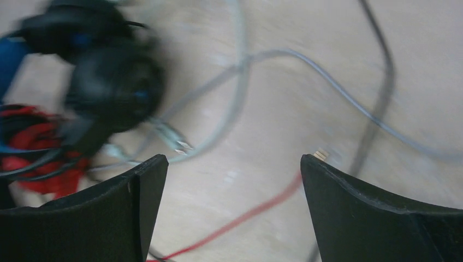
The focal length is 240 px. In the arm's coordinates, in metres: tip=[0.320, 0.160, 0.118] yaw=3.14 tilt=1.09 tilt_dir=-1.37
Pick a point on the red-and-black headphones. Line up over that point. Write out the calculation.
Red-and-black headphones: at (81, 30)
Where the gripper would land: (271, 164)
Gap right in the picture ≈ -0.178 m
Gap up in the picture ≈ 0.141 m
Picture right, in the arm's axes = (cos(yaw), sin(yaw)) = (cos(3.14), sin(3.14)) = (-1.000, 0.002)
Picture up, in the arm's axes = (-sin(yaw), cos(yaw)) = (-0.002, -1.000)
Move = gap right × picture right + gap up × picture up = -0.178 × (-1.000, 0.002) + 0.141 × (-0.002, -1.000) = (0.178, -0.141) m
Target = tip + move = (0.320, 0.160) + (0.178, -0.141) = (0.498, 0.019) m
Distance to move = √(0.178² + (-0.141)²) = 0.227 m
Lined up already (within 0.02 m)? 0.227 ≥ 0.02, so no
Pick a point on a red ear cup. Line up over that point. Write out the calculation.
Red ear cup: at (33, 137)
Where the gripper would land: (271, 164)
Gap right in the picture ≈ -0.267 m
Gap up in the picture ≈ 0.034 m
Picture right, in the arm's axes = (cos(yaw), sin(yaw)) = (cos(3.14), sin(3.14)) = (-1.000, 0.002)
Picture up, in the arm's axes = (-sin(yaw), cos(yaw)) = (-0.002, -1.000)
Move = gap right × picture right + gap up × picture up = -0.267 × (-1.000, 0.002) + 0.034 × (-0.002, -1.000) = (0.267, -0.035) m
Target = tip + move = (0.320, 0.160) + (0.267, -0.035) = (0.587, 0.125) m
Distance to move = √(0.267² + (-0.035)²) = 0.269 m
Lined up already (within 0.02 m)? 0.269 ≥ 0.02, so no
